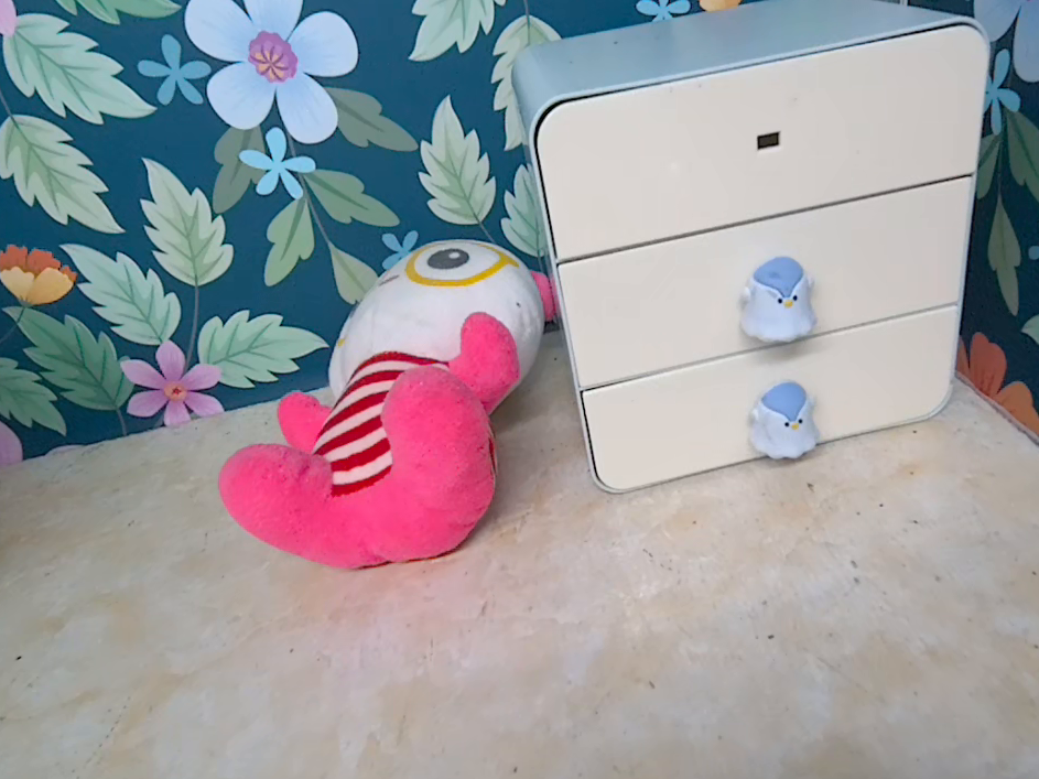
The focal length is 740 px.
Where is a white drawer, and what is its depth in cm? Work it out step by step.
Position in the image: (653, 159)
Opposite edges: (543, 186), (982, 92)
Apparent size = √((982 - 543)² + (186 - 92)²) = 449 px
Physical size ≈ 17.7 cm
Distance = focal length · physical size / apparent size = 740 · 17.7 / 449 = 29.2 cm
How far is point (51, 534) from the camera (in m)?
0.389
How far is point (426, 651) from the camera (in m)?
0.288
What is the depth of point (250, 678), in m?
0.291
